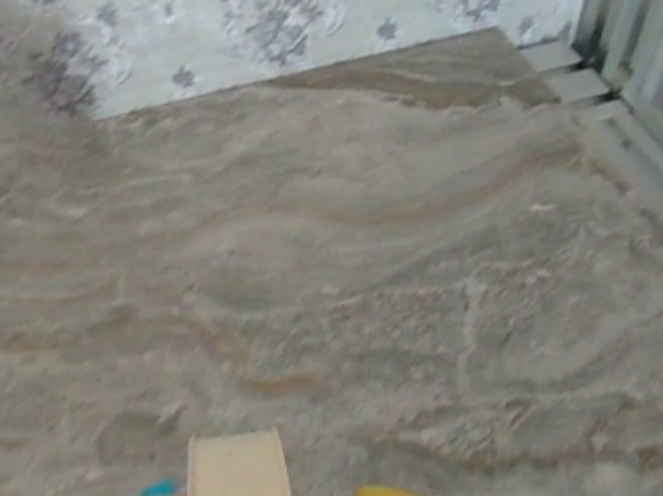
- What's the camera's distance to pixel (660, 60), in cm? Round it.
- 46 cm
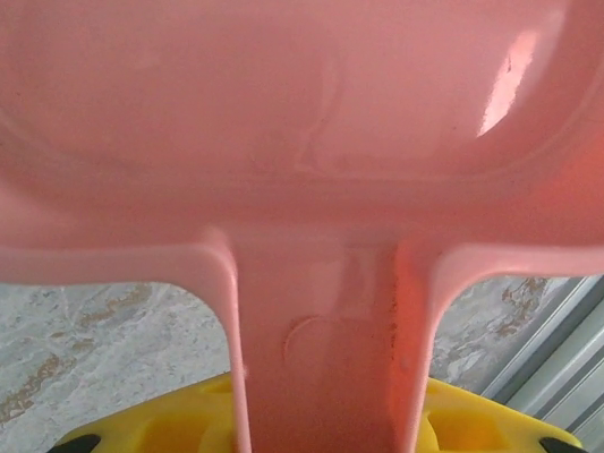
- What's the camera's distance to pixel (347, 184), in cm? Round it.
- 8 cm
